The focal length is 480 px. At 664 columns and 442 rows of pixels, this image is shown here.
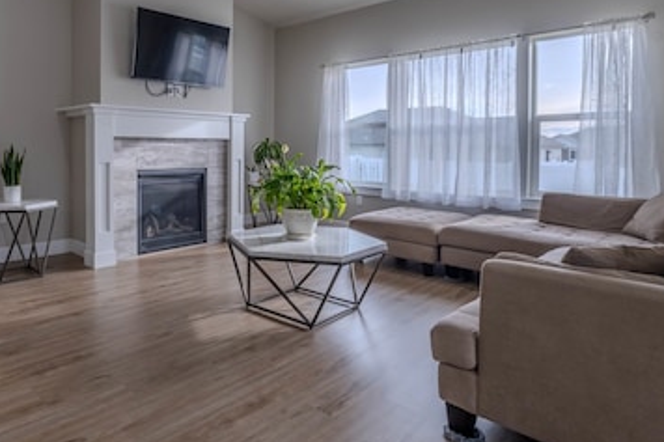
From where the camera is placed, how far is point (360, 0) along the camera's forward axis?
581 centimetres

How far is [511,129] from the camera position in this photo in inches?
203

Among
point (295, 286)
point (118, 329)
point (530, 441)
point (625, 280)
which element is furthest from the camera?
point (295, 286)

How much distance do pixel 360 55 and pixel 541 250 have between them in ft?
10.7

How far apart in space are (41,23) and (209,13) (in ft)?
5.79

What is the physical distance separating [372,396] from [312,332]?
724mm

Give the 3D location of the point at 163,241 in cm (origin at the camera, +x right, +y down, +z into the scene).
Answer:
(-180, 22, 484)

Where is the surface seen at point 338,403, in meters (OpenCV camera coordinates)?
(0.00, 0.78, 2.25)

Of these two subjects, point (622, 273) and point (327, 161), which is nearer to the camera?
point (622, 273)

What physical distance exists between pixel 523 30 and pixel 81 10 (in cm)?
437

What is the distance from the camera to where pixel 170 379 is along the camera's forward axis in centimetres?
230

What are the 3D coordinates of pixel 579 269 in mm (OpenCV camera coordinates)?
(818, 149, 1910)

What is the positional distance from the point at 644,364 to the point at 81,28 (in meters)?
4.75

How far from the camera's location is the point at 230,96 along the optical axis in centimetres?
531

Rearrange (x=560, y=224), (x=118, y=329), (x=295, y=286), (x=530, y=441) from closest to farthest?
(x=530, y=441)
(x=118, y=329)
(x=295, y=286)
(x=560, y=224)

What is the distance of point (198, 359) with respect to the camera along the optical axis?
2527 millimetres

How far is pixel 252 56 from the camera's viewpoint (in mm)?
6435

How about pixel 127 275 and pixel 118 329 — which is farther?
pixel 127 275

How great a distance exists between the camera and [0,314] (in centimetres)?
286

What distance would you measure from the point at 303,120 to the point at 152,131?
8.58 feet

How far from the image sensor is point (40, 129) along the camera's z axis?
414 centimetres

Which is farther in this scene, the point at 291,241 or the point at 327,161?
the point at 327,161

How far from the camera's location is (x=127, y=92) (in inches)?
166
